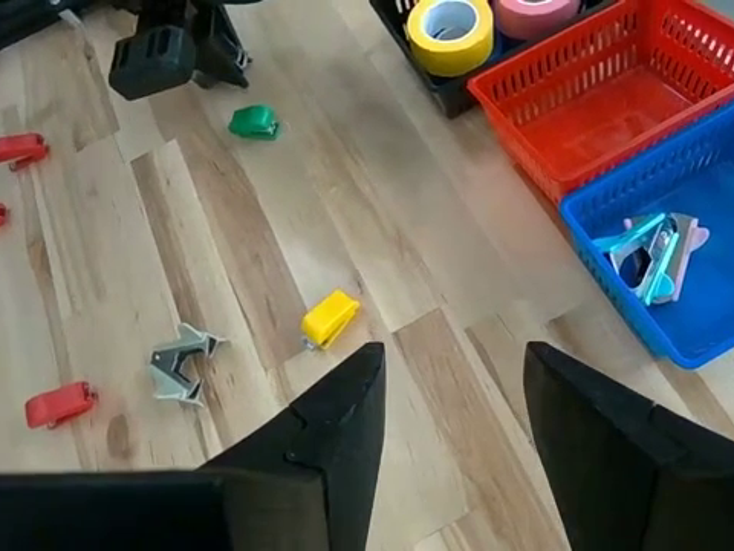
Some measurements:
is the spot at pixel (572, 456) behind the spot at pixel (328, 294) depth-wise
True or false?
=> False.
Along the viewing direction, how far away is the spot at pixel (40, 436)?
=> Depth: 369 mm.
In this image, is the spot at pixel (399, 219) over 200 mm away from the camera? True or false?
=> True.
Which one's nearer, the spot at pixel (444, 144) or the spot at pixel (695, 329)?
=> The spot at pixel (695, 329) is in front.
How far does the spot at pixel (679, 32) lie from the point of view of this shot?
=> Depth: 314 mm.
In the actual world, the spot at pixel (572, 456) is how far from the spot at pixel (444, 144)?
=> Around 325 mm, point to point.
